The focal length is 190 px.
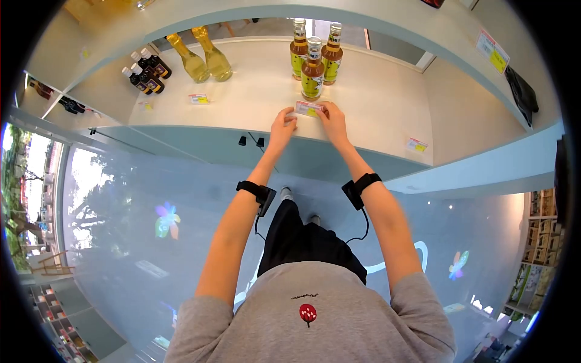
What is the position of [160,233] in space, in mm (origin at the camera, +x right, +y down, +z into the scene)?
(-4131, 1692, 4940)

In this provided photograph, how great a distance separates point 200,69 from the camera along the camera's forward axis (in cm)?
50.3

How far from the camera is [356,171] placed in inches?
15.48

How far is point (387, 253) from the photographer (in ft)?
0.921

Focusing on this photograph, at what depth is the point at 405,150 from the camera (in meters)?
0.468

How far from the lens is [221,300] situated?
0.680 feet

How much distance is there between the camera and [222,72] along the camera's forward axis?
0.488 metres

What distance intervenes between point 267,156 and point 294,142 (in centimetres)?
64.5

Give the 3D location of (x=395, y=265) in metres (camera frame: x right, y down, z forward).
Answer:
(0.184, 0.139, 0.252)

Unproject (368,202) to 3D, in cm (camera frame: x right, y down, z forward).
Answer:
(17.3, 4.2, 36.4)

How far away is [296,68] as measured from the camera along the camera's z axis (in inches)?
17.32

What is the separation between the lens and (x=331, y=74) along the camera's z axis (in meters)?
0.452

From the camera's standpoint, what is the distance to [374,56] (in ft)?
1.580
